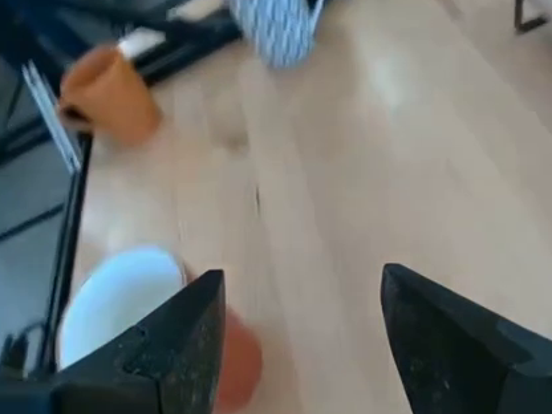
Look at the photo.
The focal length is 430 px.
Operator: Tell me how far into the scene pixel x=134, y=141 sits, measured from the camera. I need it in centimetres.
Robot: 56.8 centimetres.
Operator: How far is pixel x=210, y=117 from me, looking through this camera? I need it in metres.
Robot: 0.532 metres.
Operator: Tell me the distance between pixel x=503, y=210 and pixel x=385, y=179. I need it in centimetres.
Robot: 9.4 centimetres.
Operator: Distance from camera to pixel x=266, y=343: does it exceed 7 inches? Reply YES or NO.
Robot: YES.
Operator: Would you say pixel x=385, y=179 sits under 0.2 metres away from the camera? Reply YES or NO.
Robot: NO.
